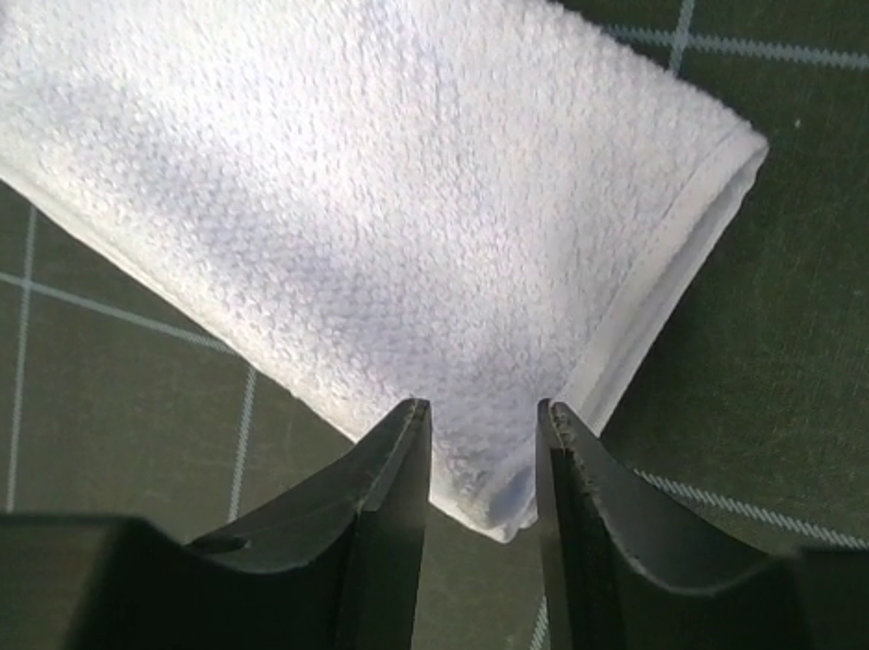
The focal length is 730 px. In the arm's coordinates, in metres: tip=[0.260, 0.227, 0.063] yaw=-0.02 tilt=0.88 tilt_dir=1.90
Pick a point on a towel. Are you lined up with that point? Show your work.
Towel: at (377, 162)
Where the gripper would land if lowered vertically: (526, 404)
Error right in the picture ~ -0.043 m
Error up in the picture ~ 0.060 m
Picture right, in the arm's axes = (cos(yaw), sin(yaw)) = (cos(-0.02), sin(-0.02)) = (1.000, -0.020)
Picture up, in the arm's axes = (-sin(yaw), cos(yaw)) = (0.020, 1.000)
Move = error right * picture right + error up * picture up = -0.043 * (1.000, -0.020) + 0.060 * (0.020, 1.000) = (-0.042, 0.061) m
Target = tip + move = (0.260, 0.227) + (-0.042, 0.061) = (0.218, 0.288) m
Length of the move = sqrt((-0.042)**2 + 0.061**2) = 0.074 m
Lined up (within 0.02 m)? 0.074 >= 0.02, so no
